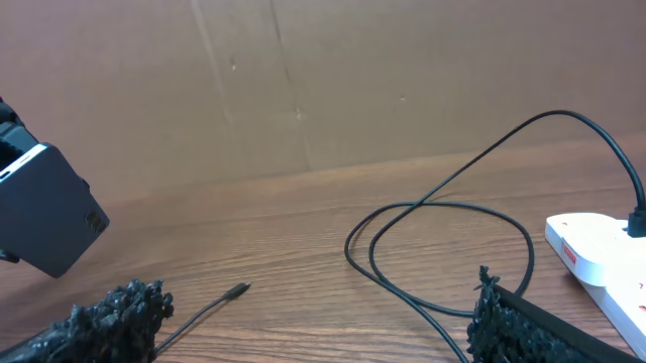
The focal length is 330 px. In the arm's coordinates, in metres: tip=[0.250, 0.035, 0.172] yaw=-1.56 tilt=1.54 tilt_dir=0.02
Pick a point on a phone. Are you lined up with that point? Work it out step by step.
Phone: pixel (55, 221)
Going straight down, the gripper lands: below the picture
Error right in the picture ~ -0.250 m
Error up in the picture ~ 0.172 m
Picture right, in the arm's axes = (cos(yaw), sin(yaw)) = (cos(-1.56), sin(-1.56)) = (0.011, -1.000)
Picture up, in the arm's axes = (-sin(yaw), cos(yaw)) = (1.000, 0.011)
Move = error right * picture right + error up * picture up = -0.250 * (0.011, -1.000) + 0.172 * (1.000, 0.011) = (0.169, 0.252) m
Goal = tip + move = (0.250, 0.035) + (0.169, 0.252) = (0.419, 0.287) m
Distance to move = sqrt(0.169**2 + 0.252**2) = 0.303 m
Lined up (within 0.02 m)? 0.303 >= 0.02, so no
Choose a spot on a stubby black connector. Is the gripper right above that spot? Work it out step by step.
Stubby black connector: pixel (638, 217)
Going straight down, the gripper lands: below the picture
Error right in the picture ~ 0.241 m
Error up in the picture ~ 0.158 m
Picture right, in the arm's axes = (cos(yaw), sin(yaw)) = (cos(-1.56), sin(-1.56)) = (0.011, -1.000)
Picture up, in the arm's axes = (-sin(yaw), cos(yaw)) = (1.000, 0.011)
Move = error right * picture right + error up * picture up = 0.241 * (0.011, -1.000) + 0.158 * (1.000, 0.011) = (0.161, -0.239) m
Goal = tip + move = (0.250, 0.035) + (0.161, -0.239) = (0.411, -0.204) m
Distance to move = sqrt(0.161**2 + (-0.239)**2) = 0.288 m
Lined up (within 0.02 m)? 0.288 >= 0.02, so no
